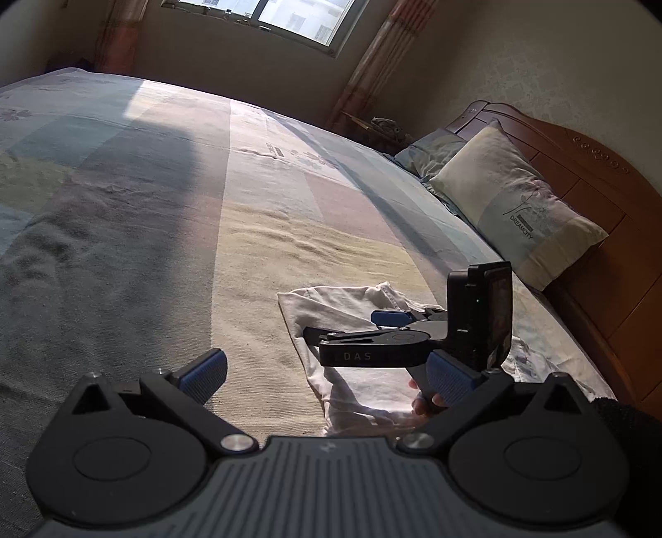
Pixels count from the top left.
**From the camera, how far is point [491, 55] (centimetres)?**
It's 141.5 cm away.

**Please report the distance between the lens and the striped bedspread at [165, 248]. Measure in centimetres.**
Somewhere near 29.7 cm.

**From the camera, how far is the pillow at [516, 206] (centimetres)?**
88.7 cm from the camera.

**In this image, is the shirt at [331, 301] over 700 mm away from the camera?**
No.

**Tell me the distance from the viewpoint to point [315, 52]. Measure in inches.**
Looks like 72.4 in.

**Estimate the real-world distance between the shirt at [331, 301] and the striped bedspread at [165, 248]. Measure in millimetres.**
Just about 197 mm.

